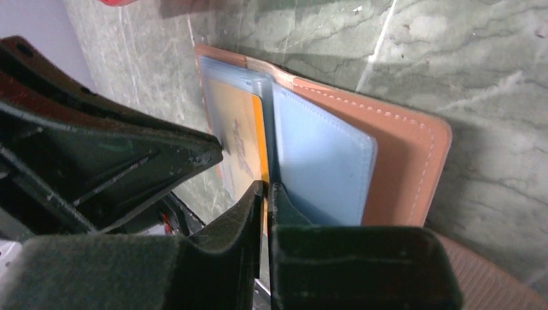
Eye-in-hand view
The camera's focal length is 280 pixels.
The surface at (x=399, y=189) is at a depth of 9.0 cm.
The range from the camera to the surface at (x=389, y=15) is 8.6 cm.
A string stretched from the surface at (x=114, y=77) to the surface at (x=399, y=189) would measure 44.9 cm.
The surface at (x=214, y=231) and the surface at (x=389, y=15) are 8.4 cm apart.
